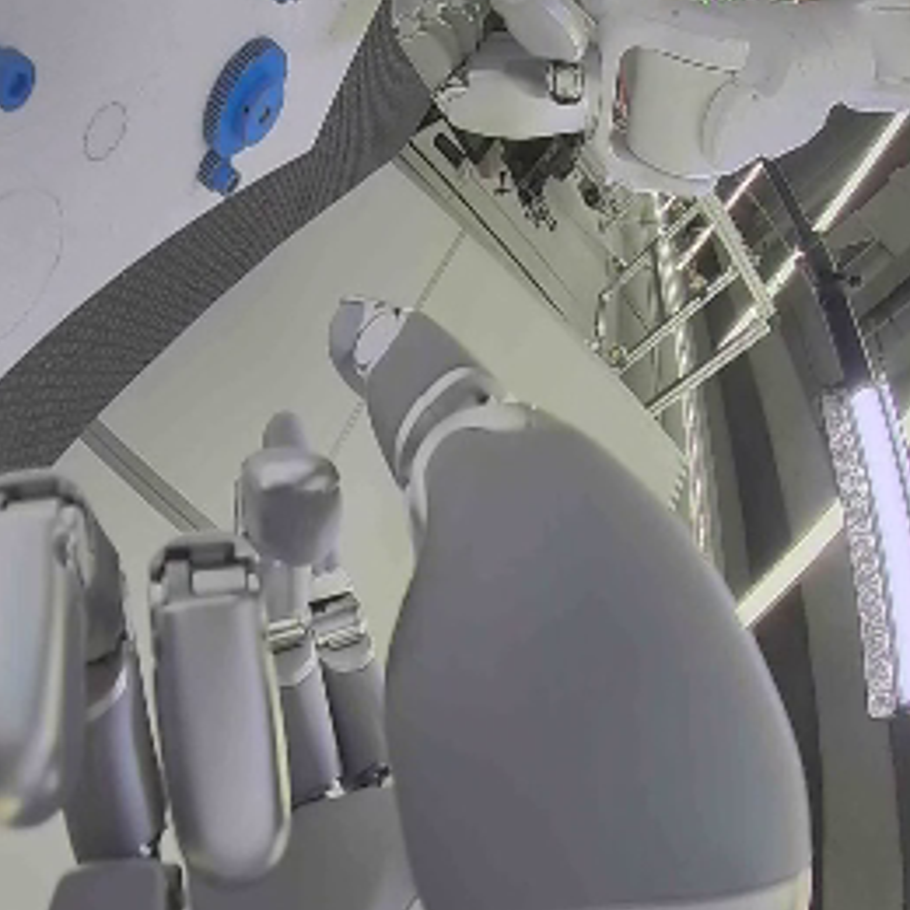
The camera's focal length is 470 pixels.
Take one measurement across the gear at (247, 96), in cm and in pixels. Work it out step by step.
Actual size ≈ 8.1 cm
Edges: (204, 183), (275, 42)
Size in pixels = √((275 - 204)² + (183 - 42)²) = 158 px
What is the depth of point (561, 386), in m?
1.345
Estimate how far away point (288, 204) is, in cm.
45.6
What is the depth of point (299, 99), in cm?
30.6
